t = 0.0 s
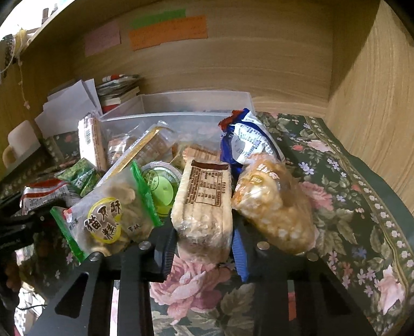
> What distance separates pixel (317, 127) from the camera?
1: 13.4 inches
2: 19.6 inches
1: 13.4 inches
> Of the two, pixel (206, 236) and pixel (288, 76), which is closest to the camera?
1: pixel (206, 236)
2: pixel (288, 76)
1: pixel (206, 236)
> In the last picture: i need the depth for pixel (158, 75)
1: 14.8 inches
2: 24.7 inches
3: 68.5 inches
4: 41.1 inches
1: 14.8 inches
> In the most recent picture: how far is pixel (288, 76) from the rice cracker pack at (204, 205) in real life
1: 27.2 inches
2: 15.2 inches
2: 15.2 inches
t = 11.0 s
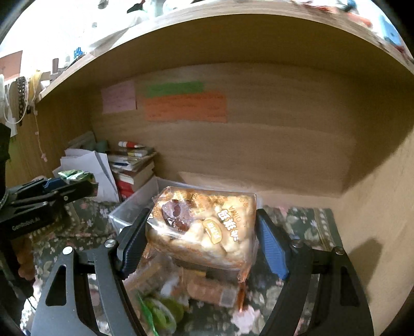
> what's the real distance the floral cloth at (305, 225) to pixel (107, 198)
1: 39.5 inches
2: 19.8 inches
2: 19.8 inches
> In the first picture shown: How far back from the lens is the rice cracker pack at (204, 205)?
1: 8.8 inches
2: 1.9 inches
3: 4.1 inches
3: 4.1 inches
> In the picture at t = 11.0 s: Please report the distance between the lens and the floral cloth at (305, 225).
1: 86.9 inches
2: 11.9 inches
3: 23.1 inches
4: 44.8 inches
2: 11.9 inches
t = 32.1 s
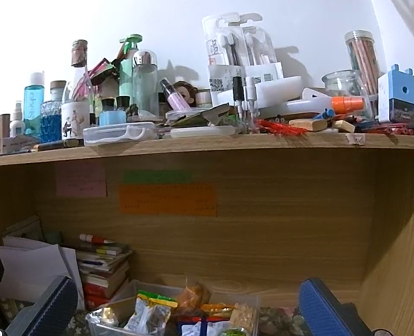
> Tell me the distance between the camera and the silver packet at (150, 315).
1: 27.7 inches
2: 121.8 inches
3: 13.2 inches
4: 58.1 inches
3: 13.2 inches
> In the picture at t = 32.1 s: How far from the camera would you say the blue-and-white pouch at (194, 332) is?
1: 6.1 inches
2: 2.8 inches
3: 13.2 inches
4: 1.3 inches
3: 13.2 inches
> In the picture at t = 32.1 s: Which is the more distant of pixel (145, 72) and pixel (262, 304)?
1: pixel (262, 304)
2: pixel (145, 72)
1: pixel (262, 304)
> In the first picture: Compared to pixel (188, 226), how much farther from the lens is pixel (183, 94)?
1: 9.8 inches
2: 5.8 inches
1: 9.8 inches
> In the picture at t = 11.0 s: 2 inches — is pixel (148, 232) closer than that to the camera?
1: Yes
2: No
2: No
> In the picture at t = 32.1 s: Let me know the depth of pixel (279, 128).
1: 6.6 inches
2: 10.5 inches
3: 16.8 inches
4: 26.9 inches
2: 10.5 inches
